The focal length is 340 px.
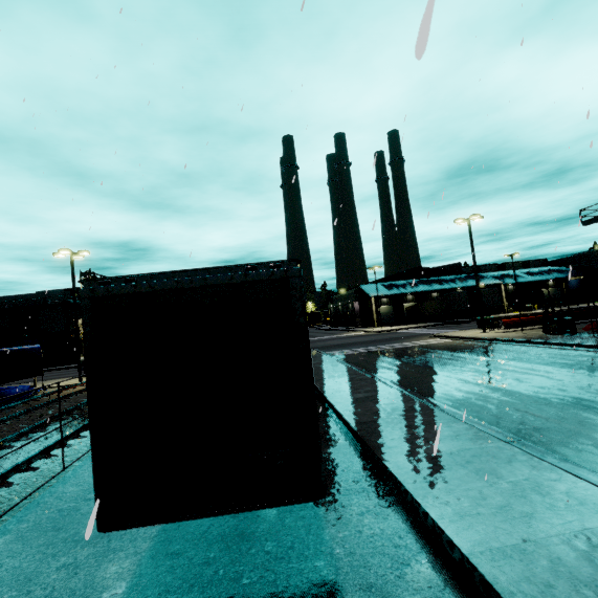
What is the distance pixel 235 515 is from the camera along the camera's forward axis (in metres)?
5.89

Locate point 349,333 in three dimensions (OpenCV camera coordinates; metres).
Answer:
(8.08, 5.68, 53.91)

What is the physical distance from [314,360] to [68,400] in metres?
14.0

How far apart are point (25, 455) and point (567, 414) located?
564 inches

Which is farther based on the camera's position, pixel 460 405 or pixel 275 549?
pixel 460 405

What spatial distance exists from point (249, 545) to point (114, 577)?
6.21 ft

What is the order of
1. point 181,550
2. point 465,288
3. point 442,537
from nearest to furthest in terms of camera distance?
point 442,537, point 181,550, point 465,288

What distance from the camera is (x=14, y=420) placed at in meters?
13.5

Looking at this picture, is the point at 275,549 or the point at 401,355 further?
the point at 401,355

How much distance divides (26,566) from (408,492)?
19.8ft

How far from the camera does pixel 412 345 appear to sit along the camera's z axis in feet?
91.3

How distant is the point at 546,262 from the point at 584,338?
235ft

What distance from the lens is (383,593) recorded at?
3952 mm

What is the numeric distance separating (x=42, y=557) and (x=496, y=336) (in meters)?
27.1

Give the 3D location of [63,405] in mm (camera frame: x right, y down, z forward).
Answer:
(-11336, 5178, 15983)

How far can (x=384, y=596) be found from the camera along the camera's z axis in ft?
12.8

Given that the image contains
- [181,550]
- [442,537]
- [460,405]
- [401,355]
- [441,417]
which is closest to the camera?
[442,537]

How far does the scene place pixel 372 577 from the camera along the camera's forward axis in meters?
4.20

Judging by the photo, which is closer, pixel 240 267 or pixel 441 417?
pixel 240 267

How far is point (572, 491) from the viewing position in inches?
189

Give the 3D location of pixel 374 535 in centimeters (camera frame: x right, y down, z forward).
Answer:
(112, 353, 499)

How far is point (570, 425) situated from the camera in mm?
7795

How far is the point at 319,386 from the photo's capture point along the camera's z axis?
13800 millimetres
